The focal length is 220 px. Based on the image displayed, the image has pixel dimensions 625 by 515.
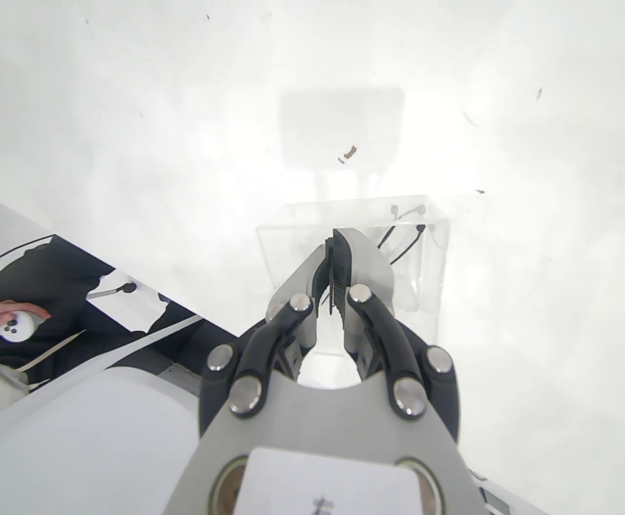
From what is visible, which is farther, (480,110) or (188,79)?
(188,79)

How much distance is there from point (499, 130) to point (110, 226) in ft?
0.976

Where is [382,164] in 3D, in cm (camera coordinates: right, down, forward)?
(3.0, -4.5, 12.7)

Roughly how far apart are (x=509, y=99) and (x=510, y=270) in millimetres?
98

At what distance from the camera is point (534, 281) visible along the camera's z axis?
0.455ft

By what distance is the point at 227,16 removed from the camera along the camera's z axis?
0.368ft

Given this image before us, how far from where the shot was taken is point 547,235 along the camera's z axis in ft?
0.413

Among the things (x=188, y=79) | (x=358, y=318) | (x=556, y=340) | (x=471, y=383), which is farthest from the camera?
(x=471, y=383)

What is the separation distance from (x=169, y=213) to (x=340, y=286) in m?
0.156

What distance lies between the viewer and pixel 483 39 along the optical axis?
9.7cm

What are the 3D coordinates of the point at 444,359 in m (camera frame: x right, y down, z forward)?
(0.035, 0.037, 0.068)

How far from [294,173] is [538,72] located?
12.9 centimetres

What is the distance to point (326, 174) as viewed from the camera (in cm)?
13.6

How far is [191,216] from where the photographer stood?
17.1 centimetres

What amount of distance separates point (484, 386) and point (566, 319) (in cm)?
8.6

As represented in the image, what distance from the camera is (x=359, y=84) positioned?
0.113 m

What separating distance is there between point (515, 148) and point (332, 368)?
0.222 metres

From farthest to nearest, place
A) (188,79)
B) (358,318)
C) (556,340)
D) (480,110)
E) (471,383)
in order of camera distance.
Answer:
(471,383) > (556,340) > (188,79) > (480,110) > (358,318)

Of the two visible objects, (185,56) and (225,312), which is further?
(225,312)

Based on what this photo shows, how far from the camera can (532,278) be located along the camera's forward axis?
0.138 meters

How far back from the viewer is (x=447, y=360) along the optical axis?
0.068 m

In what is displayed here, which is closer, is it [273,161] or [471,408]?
[273,161]

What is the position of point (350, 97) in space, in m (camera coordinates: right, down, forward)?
(0.010, -0.077, 0.116)
